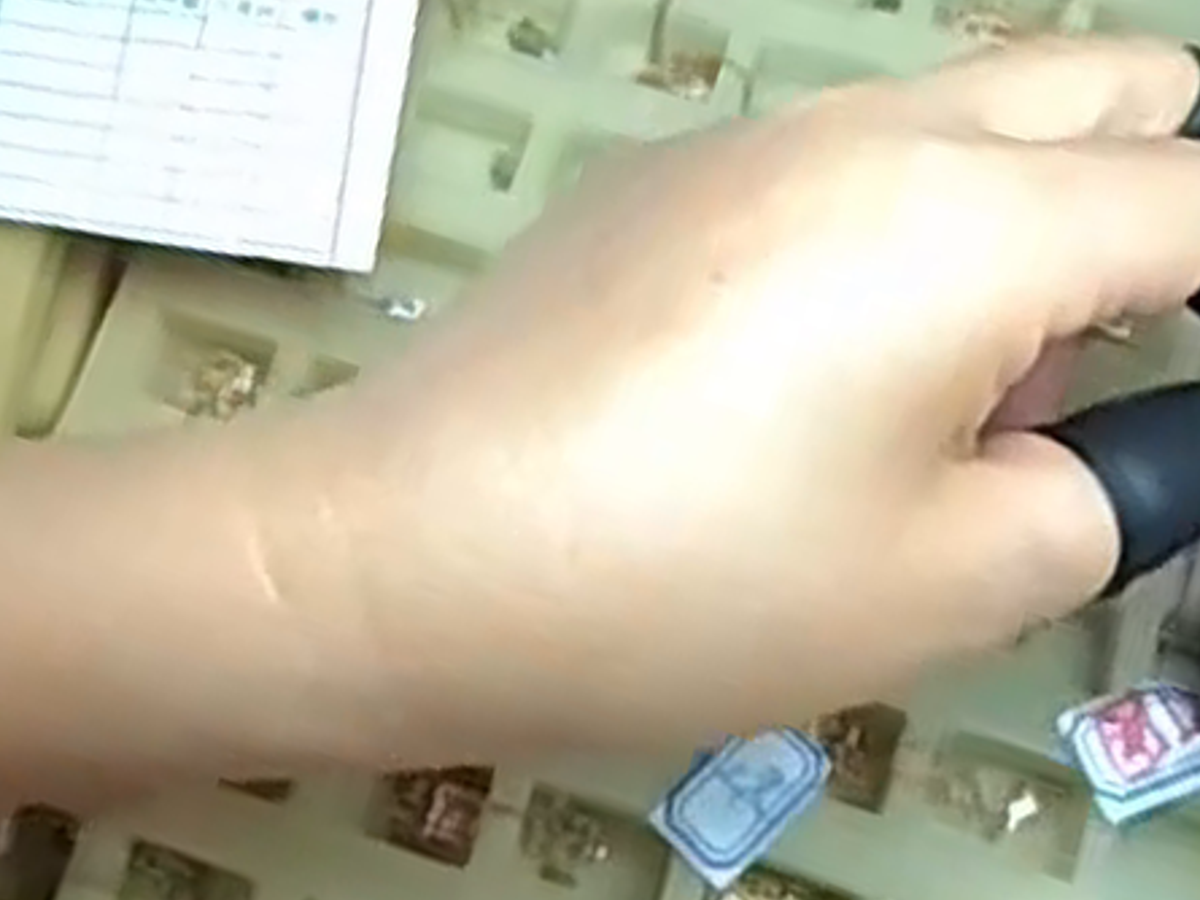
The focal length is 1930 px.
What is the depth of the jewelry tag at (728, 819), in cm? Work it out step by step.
Edges: (682, 862), (810, 735)
Physical span ≈ 2.5 cm
Span in the image = √((810 - 682)² + (862 - 735)²) = 180 px
Distance from the camera = focal length × physical span / span in the image = 1930 × 2.5 / 180 = 26.8 cm
